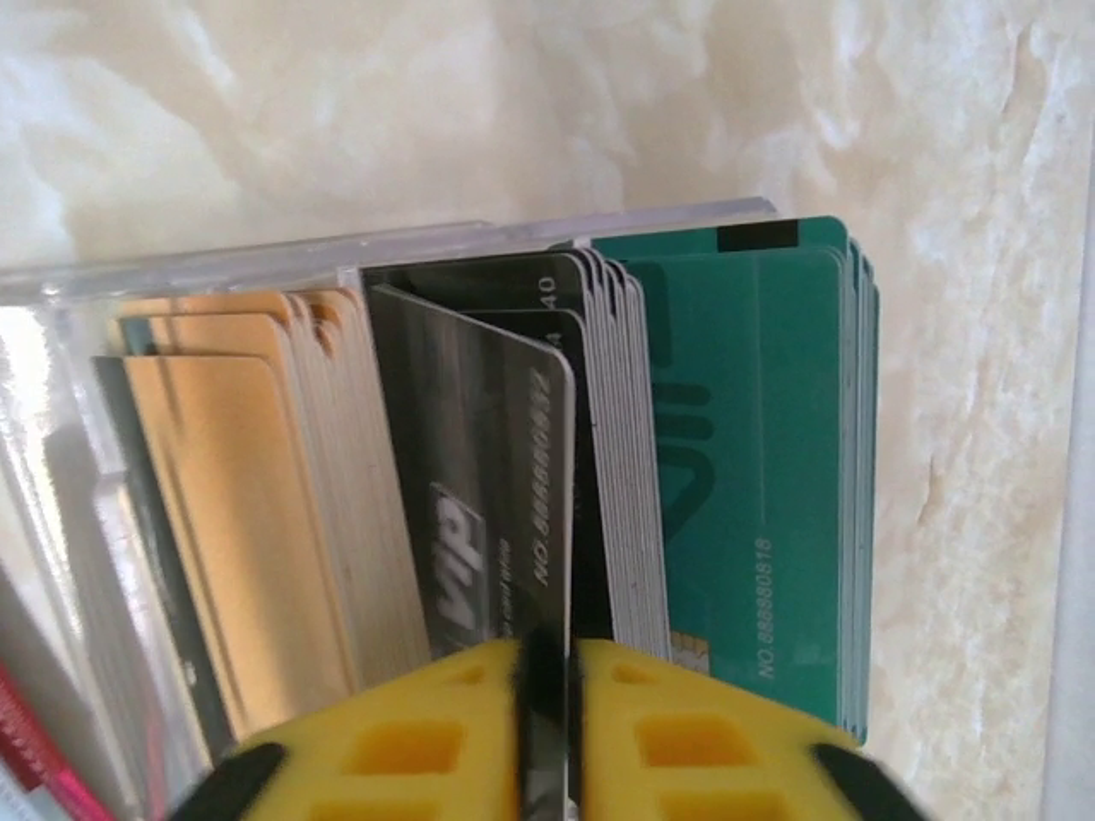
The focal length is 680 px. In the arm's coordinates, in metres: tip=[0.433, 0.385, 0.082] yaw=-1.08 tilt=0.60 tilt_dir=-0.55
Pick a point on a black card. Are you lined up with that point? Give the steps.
Black card: at (488, 481)
Spot straight below the gripper: (552, 672)
Gap right in the picture ≈ -0.006 m
Gap up in the picture ≈ 0.027 m
Picture right, in the arm's axes = (cos(yaw), sin(yaw)) = (cos(-1.08), sin(-1.08)) = (0.471, -0.882)
Picture up, in the arm's axes = (-sin(yaw), cos(yaw)) = (0.882, 0.471)
Move = gap right × picture right + gap up × picture up = -0.006 × (0.471, -0.882) + 0.027 × (0.882, 0.471) = (0.021, 0.018) m
Target = tip + move = (0.433, 0.385) + (0.021, 0.018) = (0.454, 0.403) m
Distance to move = √(0.021² + 0.018²) = 0.028 m
Lined up (within 0.02 m)? 0.028 ≥ 0.02, so no
